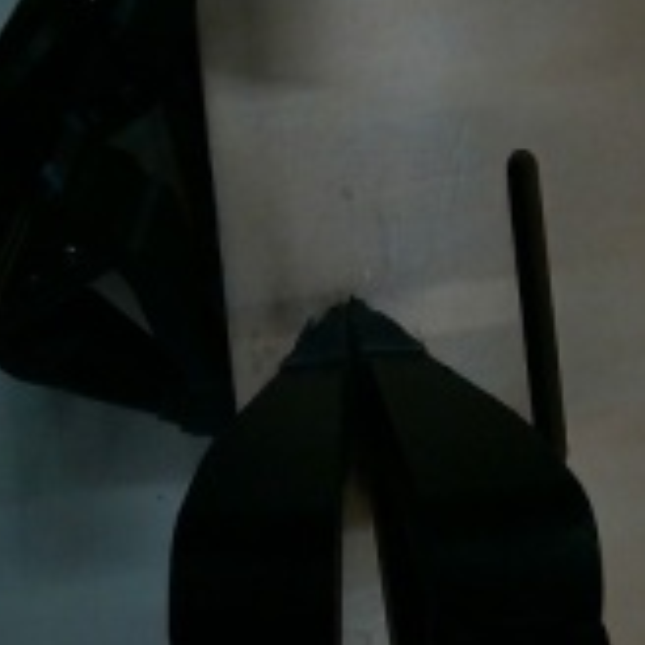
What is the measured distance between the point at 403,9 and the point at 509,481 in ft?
0.297

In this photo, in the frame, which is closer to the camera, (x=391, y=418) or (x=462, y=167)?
(x=391, y=418)

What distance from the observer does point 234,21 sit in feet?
0.445

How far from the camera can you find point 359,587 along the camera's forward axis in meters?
0.139

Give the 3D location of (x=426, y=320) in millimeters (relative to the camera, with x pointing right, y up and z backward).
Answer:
(24, 0, -143)

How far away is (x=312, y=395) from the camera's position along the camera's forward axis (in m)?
0.103

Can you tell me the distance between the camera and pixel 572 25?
143 mm

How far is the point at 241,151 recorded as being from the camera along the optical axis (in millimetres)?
137

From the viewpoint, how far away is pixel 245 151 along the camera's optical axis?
13.7 cm

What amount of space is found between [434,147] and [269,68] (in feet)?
0.132

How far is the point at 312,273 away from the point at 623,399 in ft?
0.257

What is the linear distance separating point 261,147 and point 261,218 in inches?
0.47

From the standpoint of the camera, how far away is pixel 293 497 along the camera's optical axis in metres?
0.080

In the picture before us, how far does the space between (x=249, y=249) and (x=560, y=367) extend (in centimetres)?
7.6

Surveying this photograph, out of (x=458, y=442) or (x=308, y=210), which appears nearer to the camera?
(x=458, y=442)

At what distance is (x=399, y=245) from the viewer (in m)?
0.141

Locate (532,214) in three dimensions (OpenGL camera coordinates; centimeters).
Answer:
(5.0, 1.9, -14.7)

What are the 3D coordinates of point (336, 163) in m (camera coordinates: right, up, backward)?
(0.003, 0.027, -0.139)

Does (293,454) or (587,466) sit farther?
(587,466)

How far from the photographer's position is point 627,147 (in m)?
0.146
